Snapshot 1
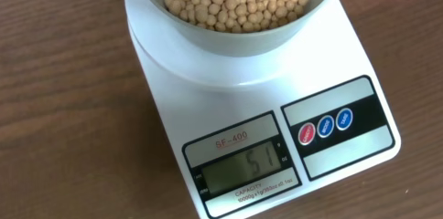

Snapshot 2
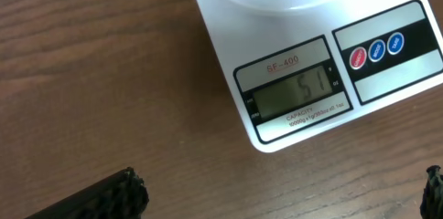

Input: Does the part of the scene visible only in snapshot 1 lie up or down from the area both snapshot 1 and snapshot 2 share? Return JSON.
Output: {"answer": "up"}
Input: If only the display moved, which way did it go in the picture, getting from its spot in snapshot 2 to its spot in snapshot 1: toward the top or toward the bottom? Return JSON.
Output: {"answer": "toward the bottom"}
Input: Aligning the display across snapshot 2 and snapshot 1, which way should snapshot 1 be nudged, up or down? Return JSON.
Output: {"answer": "up"}
